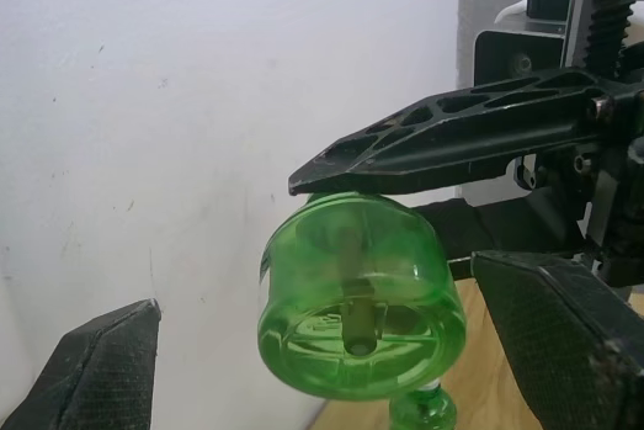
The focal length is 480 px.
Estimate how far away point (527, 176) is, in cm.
15.0
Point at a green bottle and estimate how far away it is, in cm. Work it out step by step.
Pixel: (362, 322)
Endpoints: (358, 400), (366, 196)
Size in pixels = √((366 - 358)² + (400 - 196)²) = 204 px
Real size ≈ 5.0 cm
Distance = focal length · real size / size in pixels = 480 · 5.0 / 204 = 11.8 cm
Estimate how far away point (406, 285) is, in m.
0.104
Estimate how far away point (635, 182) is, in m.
0.109
